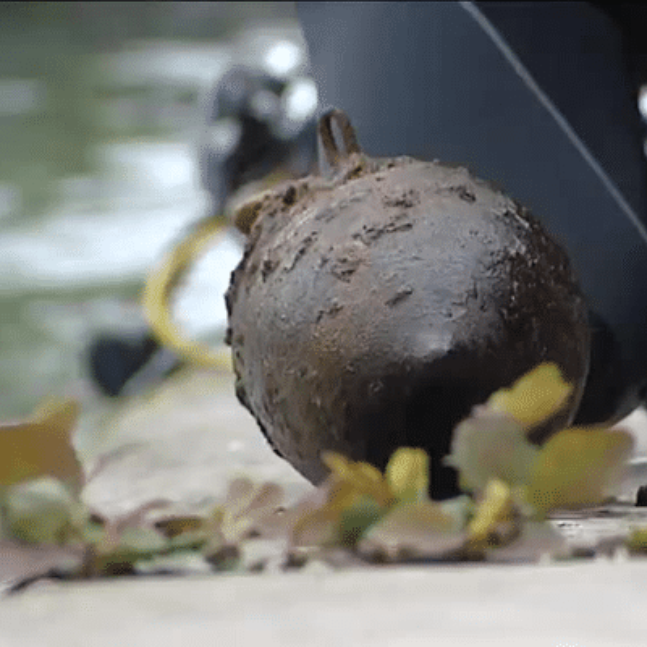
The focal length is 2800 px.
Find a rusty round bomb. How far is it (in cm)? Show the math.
Location: (392, 308)
Opposite edges: (230, 327), (576, 285)
Apparent size = √((576 − 230)² + (327 − 285)²) = 349 px
Physical size ≈ 10.0 cm
Distance from the camera = focal length × physical size ÷ apparent size = 2800 × 10.0 ÷ 349 = 80.2 cm
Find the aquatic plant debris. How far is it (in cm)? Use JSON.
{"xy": [311, 529], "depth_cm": 71.4}
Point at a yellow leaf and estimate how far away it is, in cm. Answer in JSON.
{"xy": [25, 450], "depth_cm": 73.3}
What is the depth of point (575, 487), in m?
0.727
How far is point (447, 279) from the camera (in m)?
0.795
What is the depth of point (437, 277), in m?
0.795
